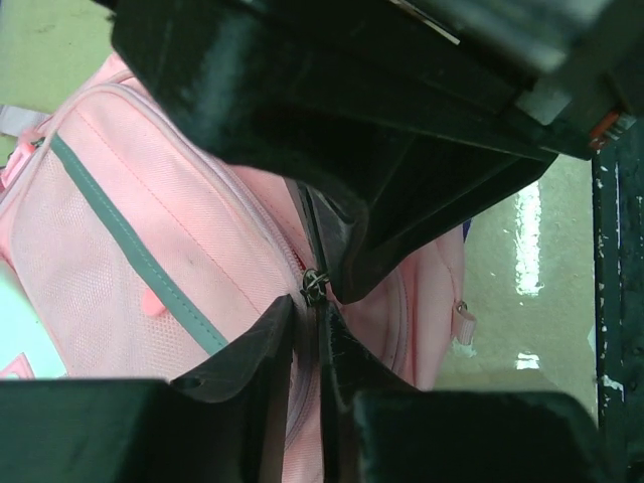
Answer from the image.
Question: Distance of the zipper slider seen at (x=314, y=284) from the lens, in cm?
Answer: 14.1 centimeters

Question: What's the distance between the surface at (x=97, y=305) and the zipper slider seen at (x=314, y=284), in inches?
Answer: 5.2 inches

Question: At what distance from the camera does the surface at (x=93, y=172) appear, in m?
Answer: 0.209 meters

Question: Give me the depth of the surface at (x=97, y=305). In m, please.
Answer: 0.203 meters

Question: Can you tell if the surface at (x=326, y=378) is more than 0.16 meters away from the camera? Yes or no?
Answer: No

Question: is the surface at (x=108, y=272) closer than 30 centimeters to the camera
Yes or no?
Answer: Yes

